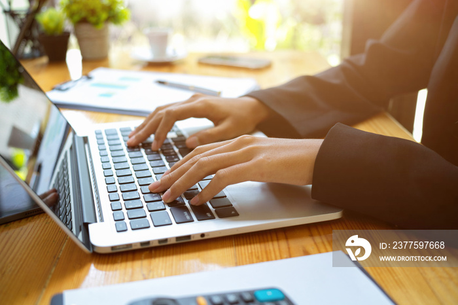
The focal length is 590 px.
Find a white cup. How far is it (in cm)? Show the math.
Pixel: (158, 41)
Edges: (156, 28), (160, 57)
Size in pixels = sqrt((160 - 156)^2 + (57 - 28)^2) = 29 px
Physical size ≈ 6.0 cm
Distance = focal length * physical size / size in pixels = 590 * 6.0 / 29 = 122.1 cm
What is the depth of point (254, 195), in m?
0.710
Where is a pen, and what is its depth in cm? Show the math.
Pixel: (190, 88)
Edges: (156, 81), (220, 93)
Size in pixels = sqrt((220 - 156)^2 + (93 - 81)^2) = 65 px
Physical size ≈ 11.1 cm
Distance = focal length * physical size / size in pixels = 590 * 11.1 / 65 = 100.8 cm
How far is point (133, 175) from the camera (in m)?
0.745
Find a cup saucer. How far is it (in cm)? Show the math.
Pixel: (152, 59)
Edges: (130, 54), (186, 55)
Size in pixels = sqrt((186 - 130)^2 + (55 - 54)^2) = 56 px
Physical size ≈ 11.5 cm
Distance = focal length * physical size / size in pixels = 590 * 11.5 / 56 = 121.2 cm
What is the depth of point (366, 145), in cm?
69.4
